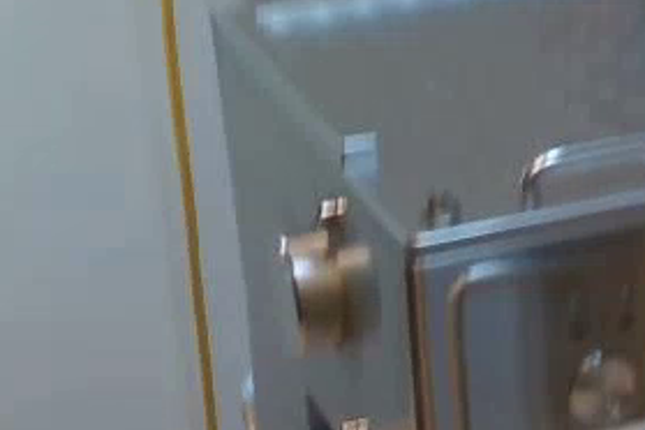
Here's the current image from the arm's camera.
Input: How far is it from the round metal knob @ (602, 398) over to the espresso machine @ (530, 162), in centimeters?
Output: Roughly 6.3 centimeters.
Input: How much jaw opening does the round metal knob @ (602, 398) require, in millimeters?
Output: About 17 millimeters.
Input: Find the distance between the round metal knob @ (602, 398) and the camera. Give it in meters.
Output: Roughly 0.359 meters from the viewpoint.
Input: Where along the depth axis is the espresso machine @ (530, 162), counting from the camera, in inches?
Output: The depth is 14.5 inches.
